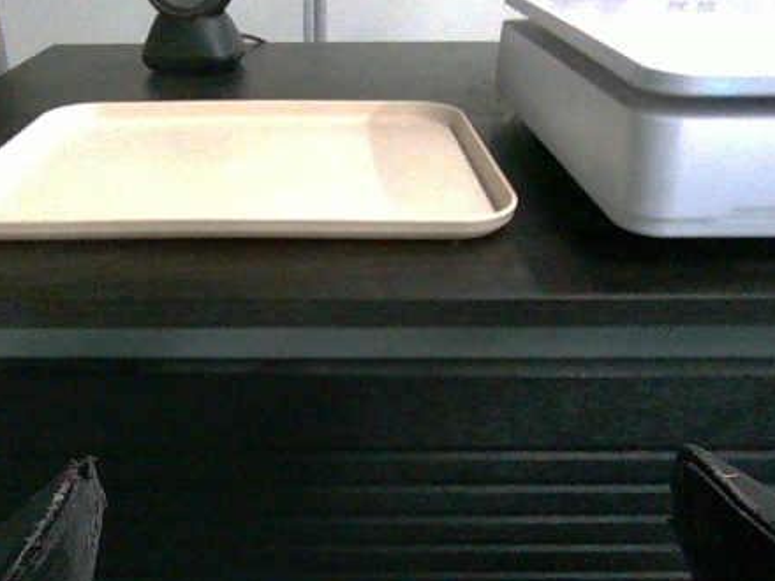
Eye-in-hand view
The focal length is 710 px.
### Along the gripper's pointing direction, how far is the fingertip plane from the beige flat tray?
~36 centimetres.

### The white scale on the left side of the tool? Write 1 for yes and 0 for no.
0

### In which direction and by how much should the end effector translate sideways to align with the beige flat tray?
6 centimetres left.

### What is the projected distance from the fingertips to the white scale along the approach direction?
~22 centimetres.

